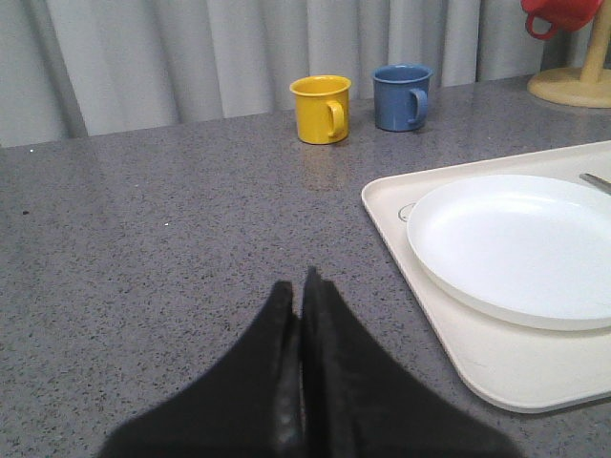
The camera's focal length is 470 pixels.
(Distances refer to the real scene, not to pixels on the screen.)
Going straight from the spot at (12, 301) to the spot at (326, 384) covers 38.6 cm.
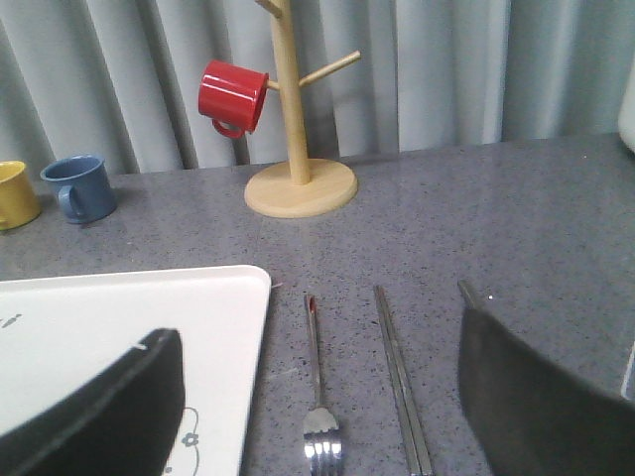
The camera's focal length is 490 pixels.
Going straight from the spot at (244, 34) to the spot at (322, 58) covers 10.9 cm.
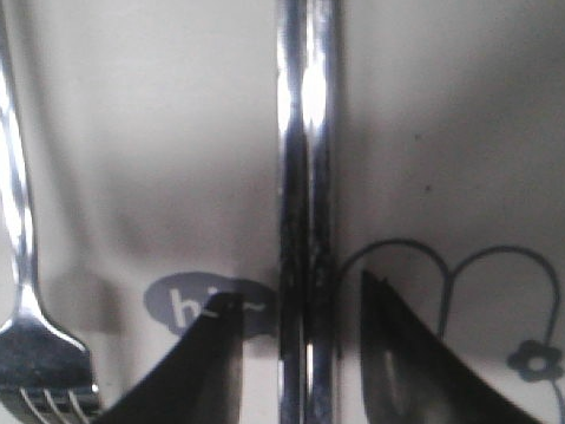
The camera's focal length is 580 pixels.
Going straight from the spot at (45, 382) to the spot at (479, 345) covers 9.3 cm.
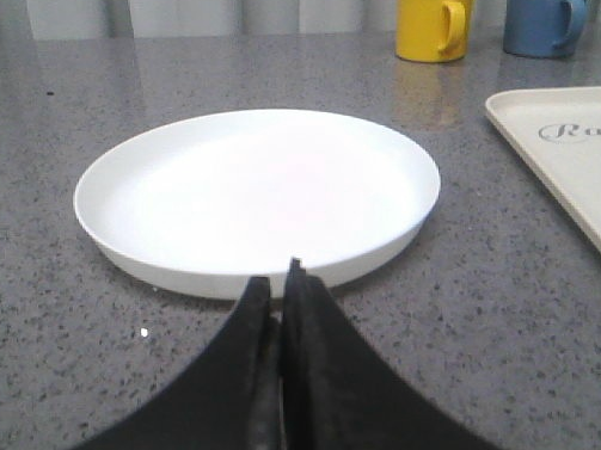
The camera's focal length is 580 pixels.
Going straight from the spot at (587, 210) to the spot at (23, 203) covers 30.0 cm.
